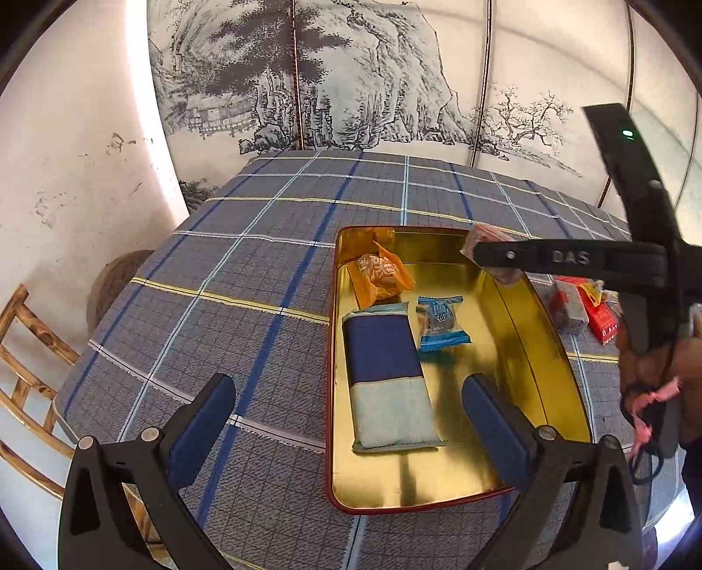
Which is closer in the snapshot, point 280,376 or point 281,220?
point 280,376

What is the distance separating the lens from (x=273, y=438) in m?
0.17

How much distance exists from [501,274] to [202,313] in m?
0.28

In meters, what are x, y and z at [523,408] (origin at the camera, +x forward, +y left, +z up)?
(0.177, -0.145, -0.092)

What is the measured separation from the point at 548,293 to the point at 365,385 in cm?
25.4

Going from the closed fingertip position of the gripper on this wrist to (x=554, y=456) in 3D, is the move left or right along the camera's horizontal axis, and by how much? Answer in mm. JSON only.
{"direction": "right", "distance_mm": 59}

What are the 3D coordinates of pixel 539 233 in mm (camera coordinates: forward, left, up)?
(358, -315, 107)

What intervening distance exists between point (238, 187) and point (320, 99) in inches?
14.39

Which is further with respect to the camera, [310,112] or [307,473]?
[310,112]

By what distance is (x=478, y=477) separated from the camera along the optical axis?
0.476ft

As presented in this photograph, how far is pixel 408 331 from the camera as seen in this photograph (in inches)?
8.42

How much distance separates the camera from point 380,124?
61.7cm

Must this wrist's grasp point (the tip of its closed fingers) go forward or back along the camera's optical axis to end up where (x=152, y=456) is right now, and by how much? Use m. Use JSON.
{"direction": "back", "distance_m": 0.080}

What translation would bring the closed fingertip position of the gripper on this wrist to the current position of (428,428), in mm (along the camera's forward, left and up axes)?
(29, -53, -52)

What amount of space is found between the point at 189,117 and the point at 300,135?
38.2 centimetres

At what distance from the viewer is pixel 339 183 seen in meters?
0.45

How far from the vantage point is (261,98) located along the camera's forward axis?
0.57m

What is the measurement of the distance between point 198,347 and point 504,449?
0.24m

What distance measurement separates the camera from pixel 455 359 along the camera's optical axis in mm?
214

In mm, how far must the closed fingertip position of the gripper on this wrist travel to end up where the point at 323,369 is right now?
85

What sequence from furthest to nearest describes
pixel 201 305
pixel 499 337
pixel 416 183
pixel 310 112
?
pixel 310 112 > pixel 416 183 > pixel 201 305 > pixel 499 337

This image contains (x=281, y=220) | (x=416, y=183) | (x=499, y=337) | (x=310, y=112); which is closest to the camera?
(x=499, y=337)

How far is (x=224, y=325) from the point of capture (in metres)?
0.24

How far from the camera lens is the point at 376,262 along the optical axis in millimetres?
243

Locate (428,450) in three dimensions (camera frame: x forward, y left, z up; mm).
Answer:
(164, -56, -108)

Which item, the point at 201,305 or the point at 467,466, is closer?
the point at 467,466

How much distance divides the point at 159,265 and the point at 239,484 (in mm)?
300
